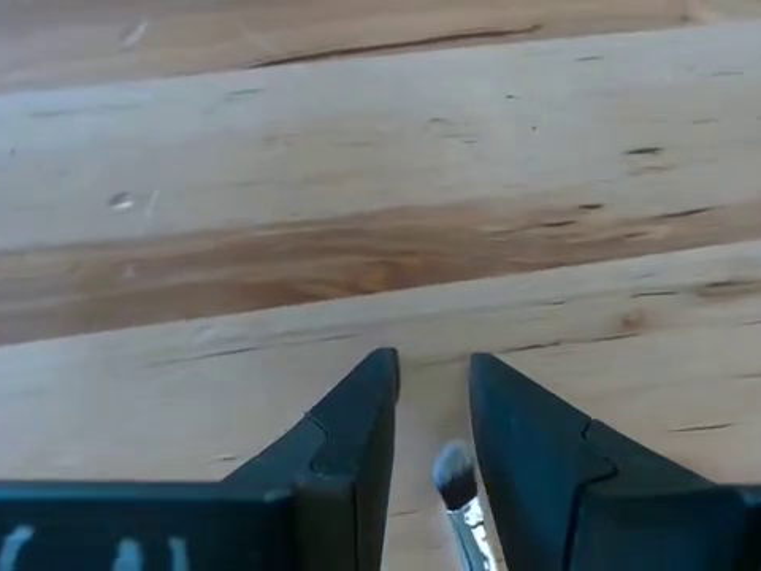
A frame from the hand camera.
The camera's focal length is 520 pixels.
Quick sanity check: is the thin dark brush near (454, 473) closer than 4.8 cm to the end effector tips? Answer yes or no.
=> Yes
